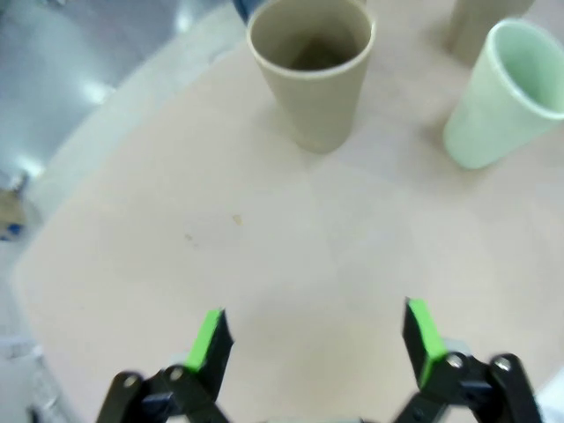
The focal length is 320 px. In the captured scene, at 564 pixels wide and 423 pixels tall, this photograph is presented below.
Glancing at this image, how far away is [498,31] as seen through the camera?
16.8 centimetres

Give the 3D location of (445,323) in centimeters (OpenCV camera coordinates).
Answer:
(17.0, 11.2, 29.1)

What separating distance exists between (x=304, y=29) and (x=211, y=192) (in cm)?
19.9

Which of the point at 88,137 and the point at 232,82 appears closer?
the point at 232,82

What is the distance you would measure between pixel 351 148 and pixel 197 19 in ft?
5.357

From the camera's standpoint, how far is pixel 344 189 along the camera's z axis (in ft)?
1.075

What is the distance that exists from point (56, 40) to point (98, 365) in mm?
2539

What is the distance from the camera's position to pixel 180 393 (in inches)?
3.30

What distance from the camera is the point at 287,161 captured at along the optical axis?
1.119ft

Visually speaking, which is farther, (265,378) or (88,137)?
(88,137)

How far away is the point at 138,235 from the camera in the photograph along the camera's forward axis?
0.354m

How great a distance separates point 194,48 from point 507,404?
5.725ft

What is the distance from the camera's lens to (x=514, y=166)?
0.301 meters

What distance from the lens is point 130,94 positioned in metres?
1.468

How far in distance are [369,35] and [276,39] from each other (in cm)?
7.7

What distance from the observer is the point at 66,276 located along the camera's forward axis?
363 millimetres

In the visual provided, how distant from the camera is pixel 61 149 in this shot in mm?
1494

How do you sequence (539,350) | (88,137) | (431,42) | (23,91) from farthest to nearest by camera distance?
(23,91) > (88,137) > (431,42) > (539,350)

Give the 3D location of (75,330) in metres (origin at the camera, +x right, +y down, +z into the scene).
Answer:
(-0.279, 0.154, 0.350)

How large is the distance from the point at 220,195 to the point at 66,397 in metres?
0.379

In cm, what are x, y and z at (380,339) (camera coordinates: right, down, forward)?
(10.0, 12.5, 30.0)

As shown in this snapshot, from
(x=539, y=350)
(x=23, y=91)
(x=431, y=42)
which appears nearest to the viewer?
(x=539, y=350)

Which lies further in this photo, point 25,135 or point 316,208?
point 25,135
